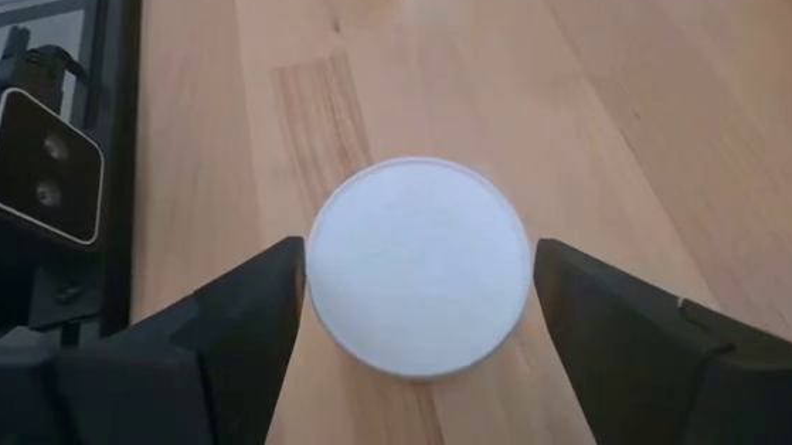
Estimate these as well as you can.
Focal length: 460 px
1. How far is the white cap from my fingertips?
About 0.6 cm
